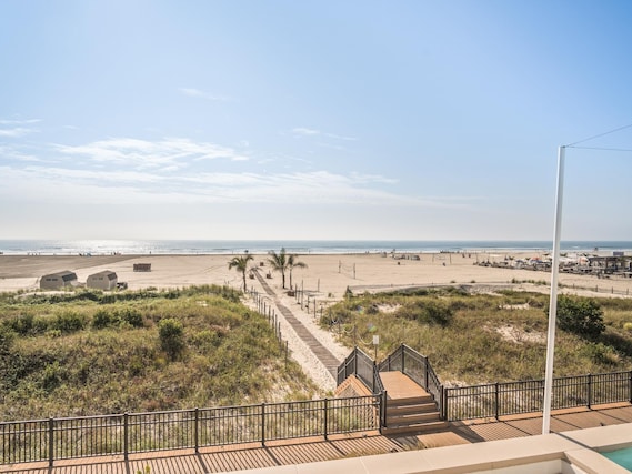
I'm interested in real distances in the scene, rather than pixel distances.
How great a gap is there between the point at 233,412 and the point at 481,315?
2038 cm

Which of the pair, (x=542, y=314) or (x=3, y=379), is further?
(x=542, y=314)

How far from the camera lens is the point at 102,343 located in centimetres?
1906

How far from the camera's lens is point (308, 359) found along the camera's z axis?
2243 cm

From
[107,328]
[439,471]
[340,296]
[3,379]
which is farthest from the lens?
[340,296]

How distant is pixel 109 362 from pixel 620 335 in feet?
89.5

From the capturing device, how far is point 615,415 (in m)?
12.1

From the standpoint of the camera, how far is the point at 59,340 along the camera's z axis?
63.6 feet

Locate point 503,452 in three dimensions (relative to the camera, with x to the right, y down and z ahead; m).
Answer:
(3.69, 4.24, 8.51)

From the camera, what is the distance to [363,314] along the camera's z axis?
104ft

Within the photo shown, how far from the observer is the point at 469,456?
8.25 metres

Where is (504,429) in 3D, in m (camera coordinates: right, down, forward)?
(4.85, 4.95, 11.12)

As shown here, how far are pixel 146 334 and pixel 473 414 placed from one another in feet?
49.5

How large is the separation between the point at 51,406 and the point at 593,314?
27200mm

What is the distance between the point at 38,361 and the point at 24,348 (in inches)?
51.6

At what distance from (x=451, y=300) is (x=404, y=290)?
1517cm

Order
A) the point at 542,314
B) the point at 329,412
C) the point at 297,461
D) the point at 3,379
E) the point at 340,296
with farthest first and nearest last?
the point at 340,296, the point at 542,314, the point at 3,379, the point at 329,412, the point at 297,461

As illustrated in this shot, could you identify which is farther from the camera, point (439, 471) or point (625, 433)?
point (625, 433)

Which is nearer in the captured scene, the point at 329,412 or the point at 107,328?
the point at 329,412

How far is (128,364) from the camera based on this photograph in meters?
17.7

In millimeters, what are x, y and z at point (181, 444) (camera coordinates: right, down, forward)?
(-3335, 5162, 10645)

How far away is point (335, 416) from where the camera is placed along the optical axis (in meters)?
12.1

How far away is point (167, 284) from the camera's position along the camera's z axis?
58.8 metres
